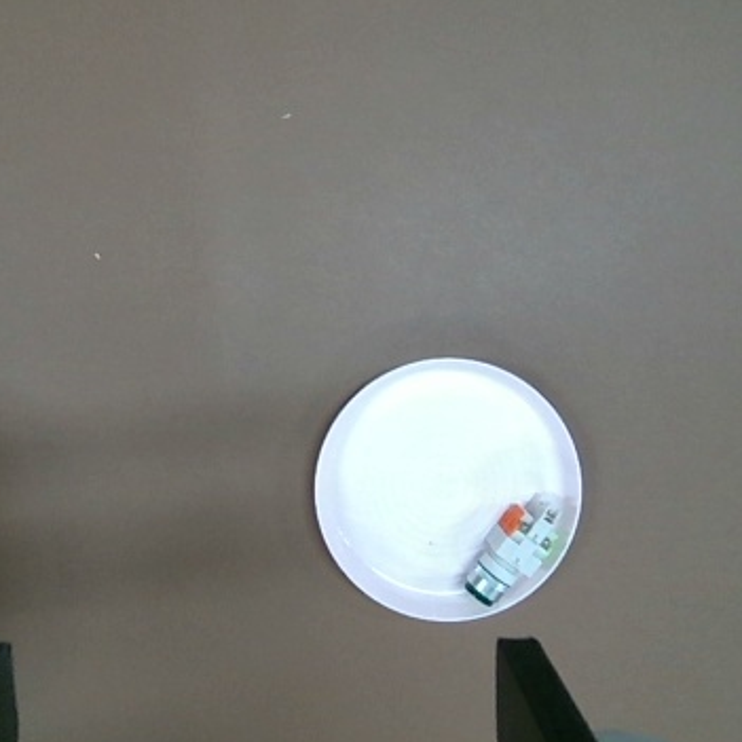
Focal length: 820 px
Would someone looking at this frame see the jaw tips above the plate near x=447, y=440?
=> no
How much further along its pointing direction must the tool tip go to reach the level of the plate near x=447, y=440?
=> ~16.3 inches
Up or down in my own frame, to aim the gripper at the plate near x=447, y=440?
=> down
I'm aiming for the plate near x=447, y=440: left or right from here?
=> right
